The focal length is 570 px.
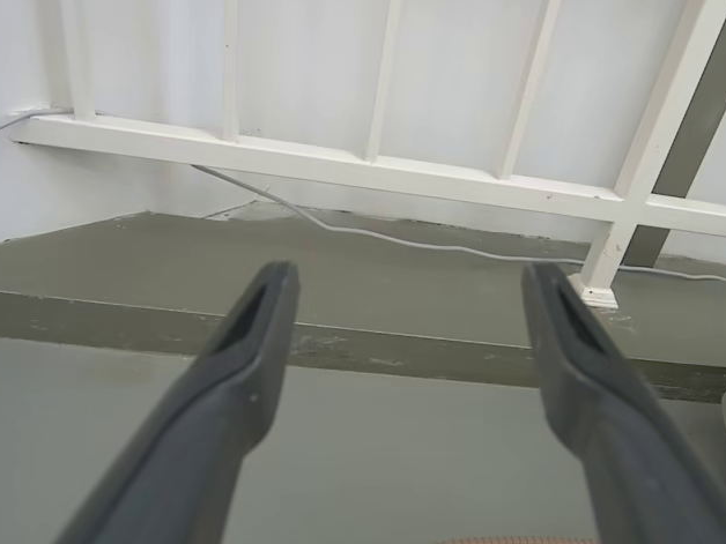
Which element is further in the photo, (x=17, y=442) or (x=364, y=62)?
(x=364, y=62)

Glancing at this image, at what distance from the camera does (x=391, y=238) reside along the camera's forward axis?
90.1cm

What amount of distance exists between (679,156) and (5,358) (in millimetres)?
1051

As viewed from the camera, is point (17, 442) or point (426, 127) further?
point (426, 127)

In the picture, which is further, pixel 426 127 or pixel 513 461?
pixel 426 127

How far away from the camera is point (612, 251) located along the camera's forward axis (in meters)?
0.829

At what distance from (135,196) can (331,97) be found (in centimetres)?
35.1

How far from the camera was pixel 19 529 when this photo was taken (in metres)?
0.544

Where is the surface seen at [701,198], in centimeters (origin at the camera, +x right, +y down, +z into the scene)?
(63.2, -13.8, 101.9)

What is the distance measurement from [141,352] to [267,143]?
0.319m

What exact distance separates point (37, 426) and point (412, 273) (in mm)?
521

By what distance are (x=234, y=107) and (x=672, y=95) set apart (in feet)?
1.856

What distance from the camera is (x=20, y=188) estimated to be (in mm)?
762

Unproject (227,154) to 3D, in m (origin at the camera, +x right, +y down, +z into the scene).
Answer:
(-0.177, -0.155, 0.746)

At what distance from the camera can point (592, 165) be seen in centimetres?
102.0

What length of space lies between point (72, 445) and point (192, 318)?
191 mm

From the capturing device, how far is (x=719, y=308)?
2.997 ft

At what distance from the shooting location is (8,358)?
711 millimetres

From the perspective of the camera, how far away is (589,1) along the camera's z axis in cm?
86.5

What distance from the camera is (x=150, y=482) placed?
0.234ft

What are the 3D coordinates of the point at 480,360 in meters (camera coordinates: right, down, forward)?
(0.160, 0.120, 0.767)
